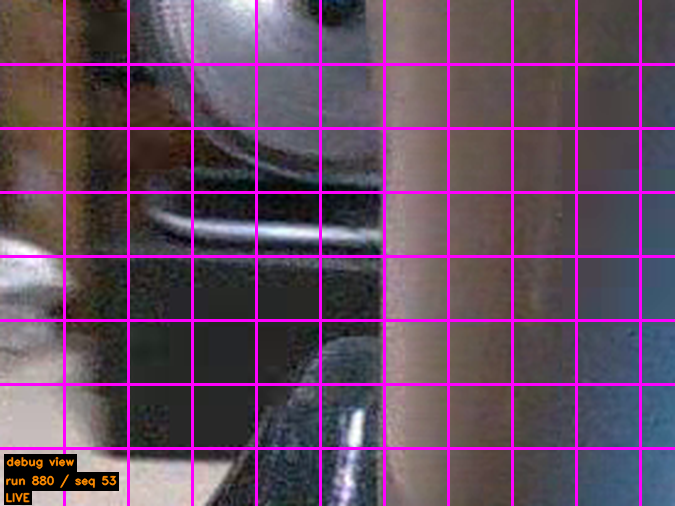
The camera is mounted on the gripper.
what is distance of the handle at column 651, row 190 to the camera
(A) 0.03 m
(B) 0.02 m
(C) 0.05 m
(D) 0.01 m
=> (C) 0.05 m
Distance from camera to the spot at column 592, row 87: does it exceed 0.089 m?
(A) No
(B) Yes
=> (A) No
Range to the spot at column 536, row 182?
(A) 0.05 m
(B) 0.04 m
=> (A) 0.05 m
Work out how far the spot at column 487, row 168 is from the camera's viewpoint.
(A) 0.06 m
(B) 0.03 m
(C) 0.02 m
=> (A) 0.06 m
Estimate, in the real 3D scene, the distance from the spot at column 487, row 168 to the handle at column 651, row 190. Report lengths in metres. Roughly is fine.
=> 0.01 m
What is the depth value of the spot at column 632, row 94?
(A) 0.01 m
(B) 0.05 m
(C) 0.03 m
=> (B) 0.05 m
